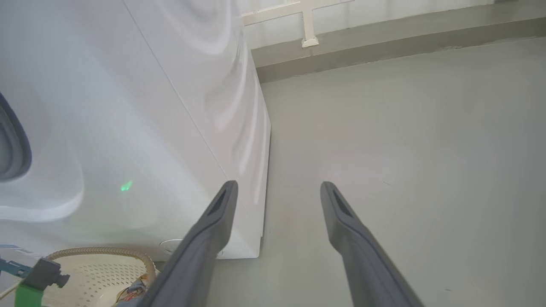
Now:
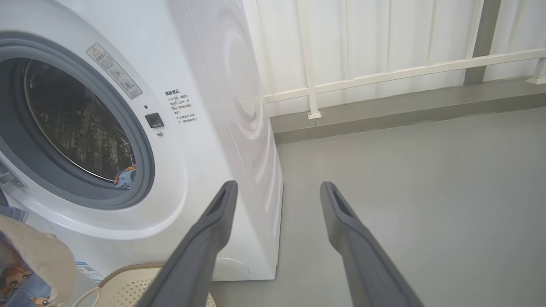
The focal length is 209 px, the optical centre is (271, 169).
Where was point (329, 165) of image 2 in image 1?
[327, 106]
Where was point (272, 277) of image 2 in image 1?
[255, 255]
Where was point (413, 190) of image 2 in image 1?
[437, 135]
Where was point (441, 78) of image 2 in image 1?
out of view
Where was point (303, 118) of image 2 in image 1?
[295, 47]
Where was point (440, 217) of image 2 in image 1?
[472, 170]
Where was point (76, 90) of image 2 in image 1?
out of view
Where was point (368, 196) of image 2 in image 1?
[379, 145]
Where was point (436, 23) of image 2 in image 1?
out of view
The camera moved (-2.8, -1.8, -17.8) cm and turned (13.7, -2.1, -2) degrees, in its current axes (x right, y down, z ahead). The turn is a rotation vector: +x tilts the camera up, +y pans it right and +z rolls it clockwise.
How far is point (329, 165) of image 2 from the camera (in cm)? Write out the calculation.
Same point in image 1: (327, 106)
Lens distortion: small
Without the rotation = (327, 106) rotated by (-13.7, 2.1, 2) degrees = (334, 159)
Disparity in y = 159 − 165 = -6 px, too small to triangulate
Estimated depth ≈ 95.4 cm
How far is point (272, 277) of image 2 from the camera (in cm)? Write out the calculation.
Same point in image 1: (255, 255)
Lens distortion: small
Without the rotation = (255, 255) rotated by (-13.7, 2.1, 2) degrees = (257, 320)
Disparity in y = 320 − 277 = 43 px
Pixels from centre = 320 − 169 = 151 px
Depth = (focal length × move down − pixels from centre × move ahead) ÷ disparity = (209 × (-1.8) − 151 × (-17.8)) ÷ 43 = (-376.2 − (-2687.8)) ÷ 43 = 2311.6 ÷ 43 = 53.8 cm
